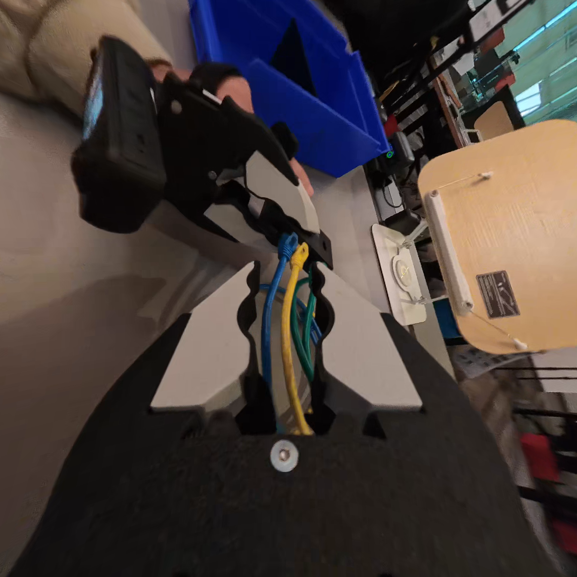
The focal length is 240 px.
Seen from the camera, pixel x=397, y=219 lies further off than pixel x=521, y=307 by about 189 millimeters.
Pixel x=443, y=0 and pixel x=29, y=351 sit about 1661 millimeters from each other.
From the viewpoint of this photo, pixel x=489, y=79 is 4212 millimeters away.
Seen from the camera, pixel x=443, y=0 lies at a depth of 978 millimeters.
